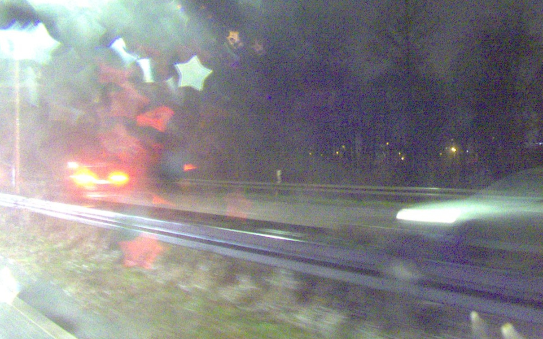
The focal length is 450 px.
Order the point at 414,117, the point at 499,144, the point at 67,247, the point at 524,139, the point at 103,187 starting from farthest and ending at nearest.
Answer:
the point at 414,117
the point at 524,139
the point at 499,144
the point at 103,187
the point at 67,247

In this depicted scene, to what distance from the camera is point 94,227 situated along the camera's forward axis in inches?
303

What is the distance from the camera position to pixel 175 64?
69884 millimetres

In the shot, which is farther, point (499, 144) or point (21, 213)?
point (499, 144)

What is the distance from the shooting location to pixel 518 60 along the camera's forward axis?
84.6ft

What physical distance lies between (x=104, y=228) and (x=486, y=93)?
83.7 ft

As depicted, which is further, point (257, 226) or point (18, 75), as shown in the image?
point (18, 75)

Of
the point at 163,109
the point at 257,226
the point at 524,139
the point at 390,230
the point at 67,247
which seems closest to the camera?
the point at 67,247

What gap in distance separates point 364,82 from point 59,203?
3497 cm

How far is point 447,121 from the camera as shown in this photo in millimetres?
40579

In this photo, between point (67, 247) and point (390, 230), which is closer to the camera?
point (67, 247)

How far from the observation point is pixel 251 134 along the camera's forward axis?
89.5 feet

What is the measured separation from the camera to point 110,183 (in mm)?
16018

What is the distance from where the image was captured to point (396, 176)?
67.8ft

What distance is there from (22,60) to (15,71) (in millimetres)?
392

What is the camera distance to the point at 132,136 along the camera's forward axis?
61933 mm

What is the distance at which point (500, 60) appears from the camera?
27563mm

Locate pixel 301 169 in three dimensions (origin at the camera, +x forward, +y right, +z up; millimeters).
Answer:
(24963, 1732, 4)

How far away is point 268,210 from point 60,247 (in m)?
8.39

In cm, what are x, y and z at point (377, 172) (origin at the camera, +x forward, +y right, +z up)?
(2422, 589, -15)

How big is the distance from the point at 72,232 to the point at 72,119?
38.5m

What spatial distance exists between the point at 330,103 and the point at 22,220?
33718 millimetres

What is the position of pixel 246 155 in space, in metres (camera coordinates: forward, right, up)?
(28.80, -1.50, 0.89)
